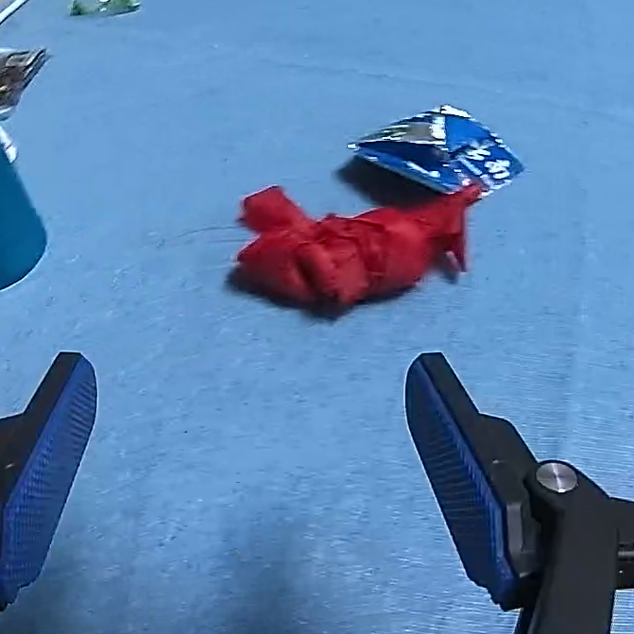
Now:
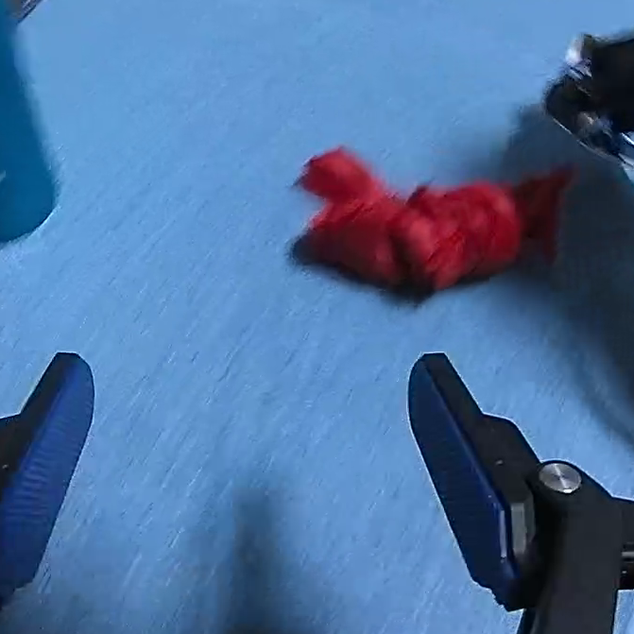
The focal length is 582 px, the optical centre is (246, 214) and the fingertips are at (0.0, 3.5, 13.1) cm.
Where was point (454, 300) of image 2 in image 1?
[367, 313]
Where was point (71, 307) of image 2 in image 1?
[54, 335]
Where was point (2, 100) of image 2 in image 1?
out of view
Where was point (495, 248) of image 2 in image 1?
[393, 265]
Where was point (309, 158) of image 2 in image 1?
[244, 198]
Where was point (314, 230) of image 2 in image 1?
[240, 259]
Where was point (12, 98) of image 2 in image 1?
out of view
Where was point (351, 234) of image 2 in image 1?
[268, 261]
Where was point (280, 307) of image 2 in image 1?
[214, 326]
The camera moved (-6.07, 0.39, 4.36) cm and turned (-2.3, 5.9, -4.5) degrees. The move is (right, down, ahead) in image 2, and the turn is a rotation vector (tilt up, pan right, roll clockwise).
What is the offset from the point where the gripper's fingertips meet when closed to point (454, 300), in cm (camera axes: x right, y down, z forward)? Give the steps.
Same point in image 1: (367, 313)
Lens distortion: small
With the camera's turn undone = (367, 313) rotated by (2.3, -5.9, 4.5) degrees = (298, 294)
Shift in x = 298 − 454 = -156 px
Pixels from centre = 298 − 246 = 52 px
Depth = (focal length × move right − pixels from centre × move ahead) / shift = (582 × (-6.07) − 52 × 4.36) / (-156) = (-3532.74 − 226.72) / (-156) = -3759.46 / (-156) = 24.1 cm
Right of the camera ≈ 9.1 cm
Down from the camera ≈ 3.8 cm
From the fingertips = (right, down, depth) − fingertips = (9.1, 3.8, 24.1) − (0.0, 3.5, 13.1) = (9.1, 0.3, 11.0) cm
Is that point where the fingertips would close? no
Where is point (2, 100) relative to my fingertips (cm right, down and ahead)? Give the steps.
Same point in image 1: out of view, so can't triangulate
Depth by eye ≈ 21.4 cm
Right of the camera ≈ -9.7 cm
Down from the camera ≈ -4.5 cm
From the fingertips = (right, down, depth) − fingertips = (-9.7, -4.5, 21.4) − (0.0, 3.5, 13.1) = (-9.7, -8.0, 8.3) cm
Is that point where the fingertips would close? no
